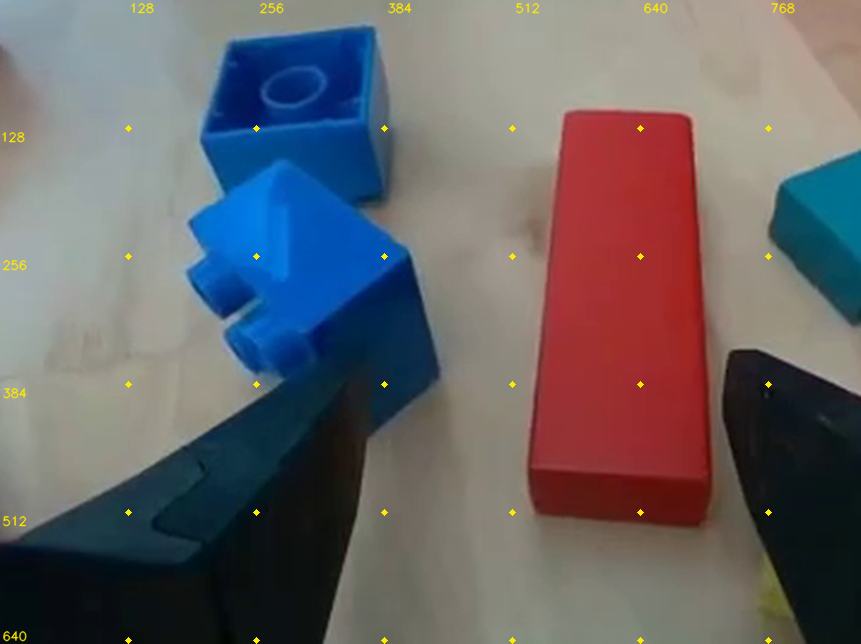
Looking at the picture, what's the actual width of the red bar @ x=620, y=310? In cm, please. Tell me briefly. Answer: roughly 2.4 cm
